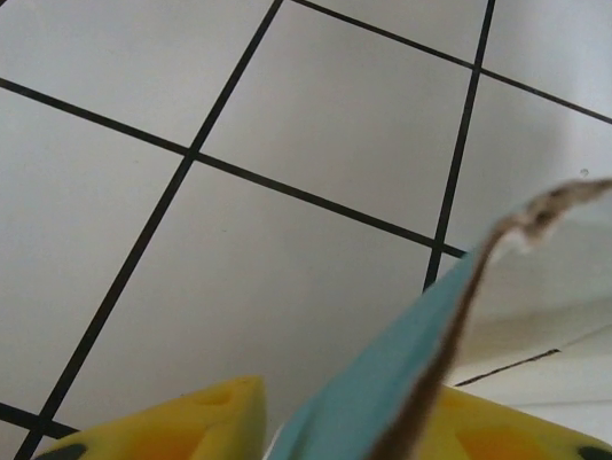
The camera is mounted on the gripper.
Depth reading at the spot at pixel x=5, y=179? Roughly is fine.

Approx. 0.16m

What is the depth value of the spot at pixel x=533, y=8? Roughly is fine.

Approx. 0.24m

Depth ordering question: the spot at pixel x=75, y=46 in front of the spot at pixel x=509, y=271 relative to the camera?

No

Estimate the true distance between the spot at pixel x=79, y=418 and the spot at pixel x=509, y=271. Roughly is fine.

Approx. 0.15m

Which is the more faraway one, the spot at pixel x=363, y=343 or the spot at pixel x=253, y=95?

The spot at pixel x=253, y=95

Can you tell how far the spot at pixel x=79, y=418 is from the camera? Roughly is fine.

Approx. 0.13m

Give an estimate of the distance between the spot at pixel x=5, y=179 and the spot at pixel x=363, y=343. Roughly is fine.

Approx. 0.14m

